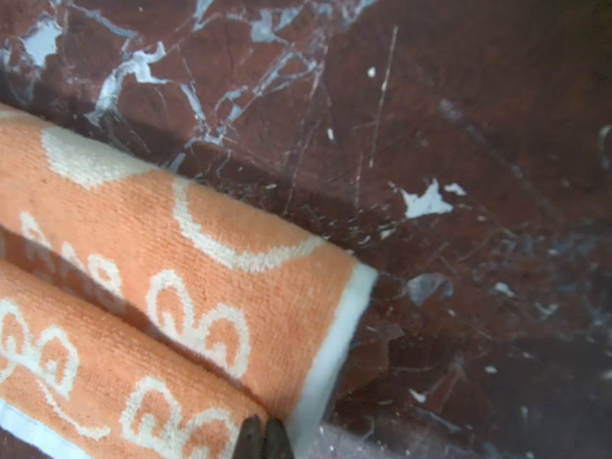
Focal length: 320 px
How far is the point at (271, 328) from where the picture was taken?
~8.5 centimeters.
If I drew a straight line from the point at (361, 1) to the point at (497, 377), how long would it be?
~10.6 centimeters.
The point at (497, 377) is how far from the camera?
~9.8 centimeters.
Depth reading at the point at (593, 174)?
~9.0 centimeters.
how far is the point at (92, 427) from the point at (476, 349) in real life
~13.0 centimeters.
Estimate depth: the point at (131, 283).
~9.5 centimeters.
